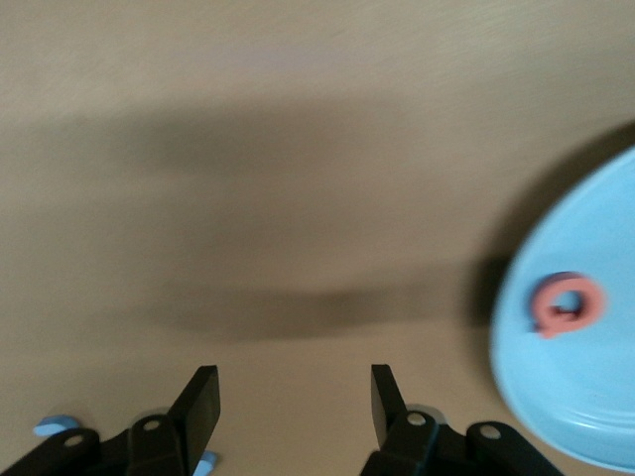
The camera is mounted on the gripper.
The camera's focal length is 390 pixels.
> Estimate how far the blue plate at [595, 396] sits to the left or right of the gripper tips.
About 0.170 m right.
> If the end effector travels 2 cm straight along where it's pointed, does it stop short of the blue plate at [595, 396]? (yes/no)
Yes
